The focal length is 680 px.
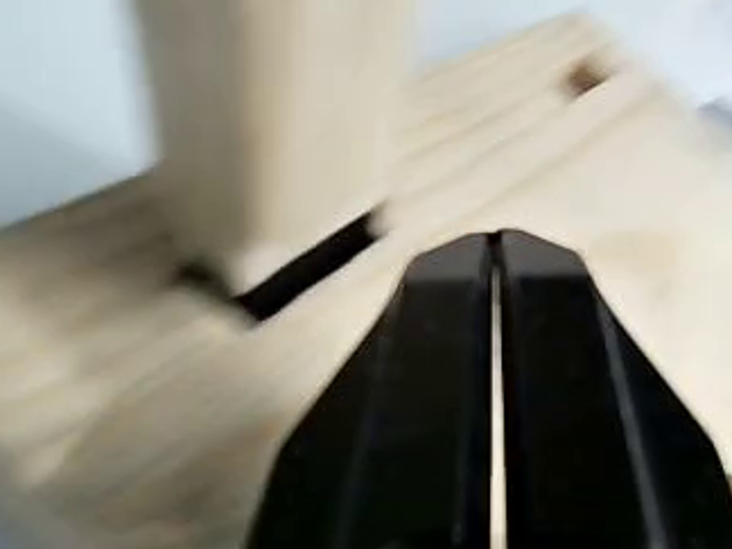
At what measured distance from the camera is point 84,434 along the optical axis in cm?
9.9

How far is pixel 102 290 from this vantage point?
11.0 centimetres

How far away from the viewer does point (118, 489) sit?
0.318 ft

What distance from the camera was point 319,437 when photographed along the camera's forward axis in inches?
2.64

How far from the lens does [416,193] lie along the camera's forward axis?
0.480 ft

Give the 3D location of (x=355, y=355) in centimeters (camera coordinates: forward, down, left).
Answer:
(7.4, 0.8, 0.1)

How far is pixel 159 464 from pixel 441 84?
114 mm

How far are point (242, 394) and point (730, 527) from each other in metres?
0.071

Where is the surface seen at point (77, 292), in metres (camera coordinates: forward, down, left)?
(0.108, 0.002, 0.041)

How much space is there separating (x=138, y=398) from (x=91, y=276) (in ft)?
0.068

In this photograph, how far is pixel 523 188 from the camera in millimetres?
160

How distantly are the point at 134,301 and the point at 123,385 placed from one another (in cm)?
1.3

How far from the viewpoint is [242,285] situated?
114 mm

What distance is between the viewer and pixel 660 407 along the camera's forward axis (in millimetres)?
64

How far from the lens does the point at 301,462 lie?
0.066 meters

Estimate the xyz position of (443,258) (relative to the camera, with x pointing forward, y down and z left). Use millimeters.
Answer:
(86, -2, -10)

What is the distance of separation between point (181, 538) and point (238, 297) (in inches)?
1.41

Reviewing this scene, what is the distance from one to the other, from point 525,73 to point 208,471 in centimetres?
14.1
